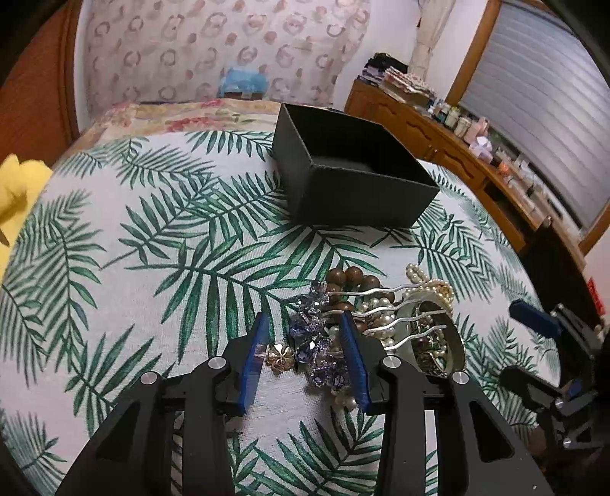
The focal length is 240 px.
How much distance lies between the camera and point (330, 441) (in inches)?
3.90

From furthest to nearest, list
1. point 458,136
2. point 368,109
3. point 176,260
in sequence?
point 368,109
point 458,136
point 176,260

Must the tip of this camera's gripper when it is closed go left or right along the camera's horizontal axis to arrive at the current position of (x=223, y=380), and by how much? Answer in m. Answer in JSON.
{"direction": "left", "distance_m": 0.028}

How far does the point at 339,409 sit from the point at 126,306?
13.9cm

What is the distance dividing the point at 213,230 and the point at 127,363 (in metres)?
0.11

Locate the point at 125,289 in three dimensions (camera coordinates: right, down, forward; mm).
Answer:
(-113, 19, 115)

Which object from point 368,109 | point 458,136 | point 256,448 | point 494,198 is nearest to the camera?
point 256,448

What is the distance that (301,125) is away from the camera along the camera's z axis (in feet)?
0.74

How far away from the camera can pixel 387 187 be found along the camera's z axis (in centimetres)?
16.5

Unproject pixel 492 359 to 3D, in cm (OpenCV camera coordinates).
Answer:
(18.1, 9.6, 15.6)

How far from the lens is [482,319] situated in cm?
18.2

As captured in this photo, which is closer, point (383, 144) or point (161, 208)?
point (161, 208)

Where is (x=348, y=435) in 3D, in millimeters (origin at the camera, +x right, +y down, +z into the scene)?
(25, 98, 103)

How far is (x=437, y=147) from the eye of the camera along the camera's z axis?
1159mm

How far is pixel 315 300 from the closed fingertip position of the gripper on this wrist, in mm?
15

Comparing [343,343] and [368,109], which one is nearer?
[343,343]

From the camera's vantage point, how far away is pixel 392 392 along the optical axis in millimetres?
63

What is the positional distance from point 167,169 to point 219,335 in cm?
16.7

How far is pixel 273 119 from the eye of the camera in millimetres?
1008

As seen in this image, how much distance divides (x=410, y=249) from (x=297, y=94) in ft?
6.70

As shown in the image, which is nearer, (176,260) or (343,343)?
(343,343)

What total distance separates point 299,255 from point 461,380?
130mm

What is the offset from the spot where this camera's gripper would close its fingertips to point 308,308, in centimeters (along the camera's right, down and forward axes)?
(0.2, -0.7, 0.4)

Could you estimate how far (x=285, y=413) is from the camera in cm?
10.4

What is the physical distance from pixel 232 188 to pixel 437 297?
188mm

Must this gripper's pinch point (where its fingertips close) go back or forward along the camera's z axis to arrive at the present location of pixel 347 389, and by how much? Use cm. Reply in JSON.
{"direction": "back", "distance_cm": 2.1}

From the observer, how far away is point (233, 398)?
0.209 ft
